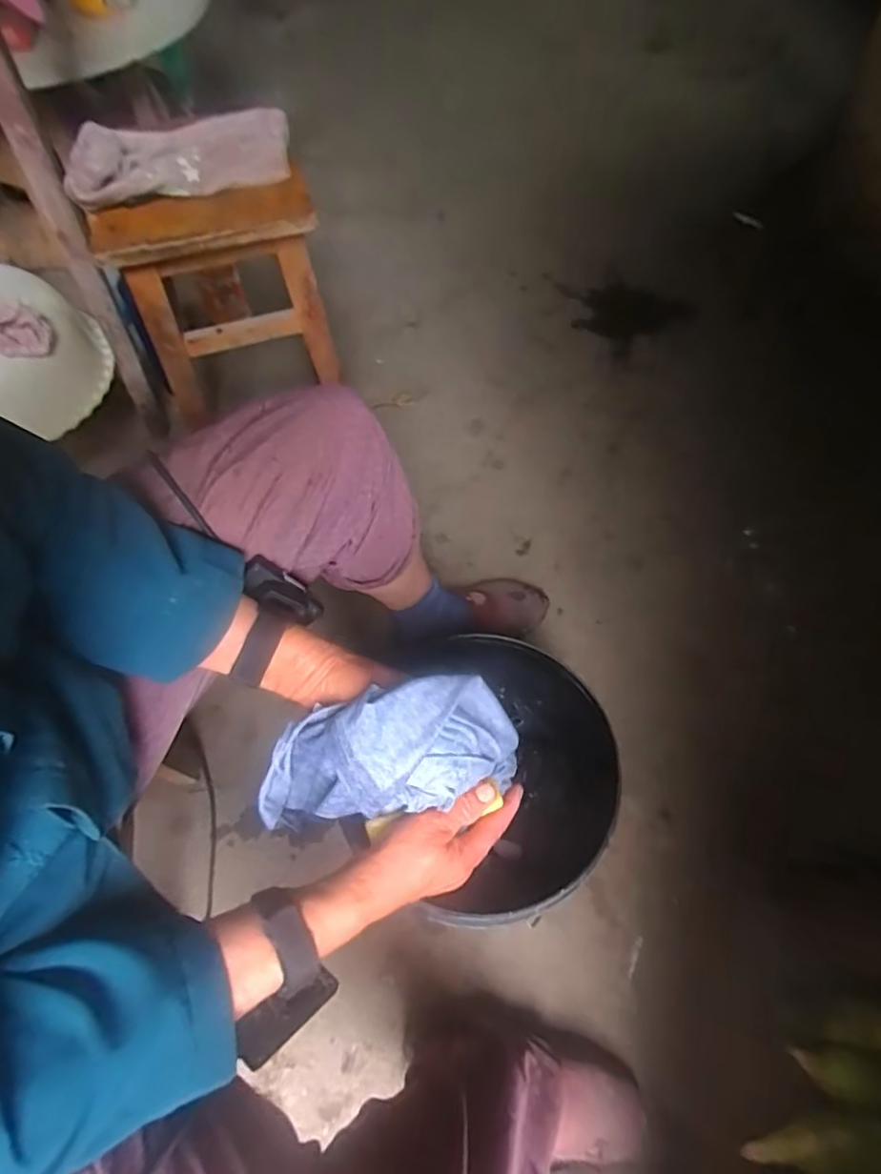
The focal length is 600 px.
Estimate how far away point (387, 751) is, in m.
0.387
